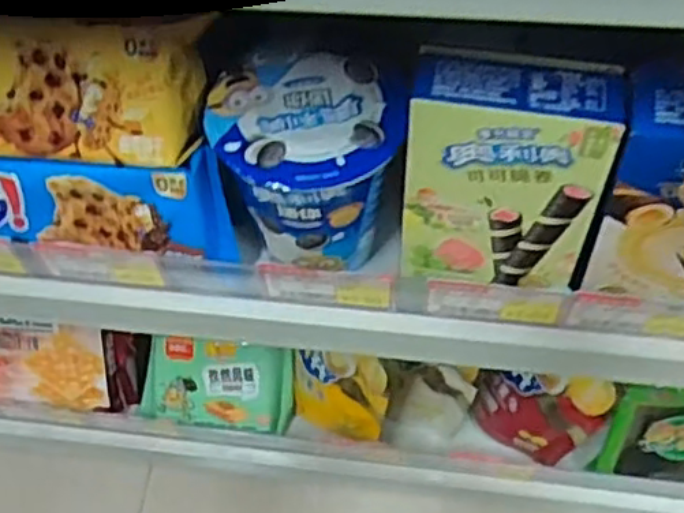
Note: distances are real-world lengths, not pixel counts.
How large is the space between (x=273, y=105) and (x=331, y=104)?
0.091ft

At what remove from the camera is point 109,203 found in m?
0.451

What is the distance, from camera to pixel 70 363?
69.3 centimetres

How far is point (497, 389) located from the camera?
0.674 meters

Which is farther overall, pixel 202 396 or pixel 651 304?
pixel 202 396

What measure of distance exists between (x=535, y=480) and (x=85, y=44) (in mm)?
485

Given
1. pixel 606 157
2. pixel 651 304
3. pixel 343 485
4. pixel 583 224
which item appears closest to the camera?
pixel 606 157

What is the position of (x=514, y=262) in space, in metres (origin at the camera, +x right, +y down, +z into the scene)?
(0.085, 0.003, 0.426)

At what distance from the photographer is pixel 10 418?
0.723 m

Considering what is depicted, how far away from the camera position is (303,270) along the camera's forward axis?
1.471ft

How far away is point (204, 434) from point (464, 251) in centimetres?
36.0

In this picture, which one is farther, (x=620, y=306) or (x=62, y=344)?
(x=62, y=344)

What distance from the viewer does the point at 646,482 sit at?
2.230ft

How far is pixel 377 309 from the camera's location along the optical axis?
46.9 cm

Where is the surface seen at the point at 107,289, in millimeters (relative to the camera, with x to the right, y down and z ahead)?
(-135, 19, 482)

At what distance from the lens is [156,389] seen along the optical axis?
70.2cm

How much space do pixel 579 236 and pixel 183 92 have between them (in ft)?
0.674

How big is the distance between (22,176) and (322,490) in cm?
46.7

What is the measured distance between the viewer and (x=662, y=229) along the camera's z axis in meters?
0.388

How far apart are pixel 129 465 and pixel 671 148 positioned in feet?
2.124

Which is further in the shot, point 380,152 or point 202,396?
point 202,396

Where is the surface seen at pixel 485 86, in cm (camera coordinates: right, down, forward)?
(5.9, -7.0, 35.5)

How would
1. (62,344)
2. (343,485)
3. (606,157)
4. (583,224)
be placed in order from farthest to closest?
(343,485)
(62,344)
(583,224)
(606,157)
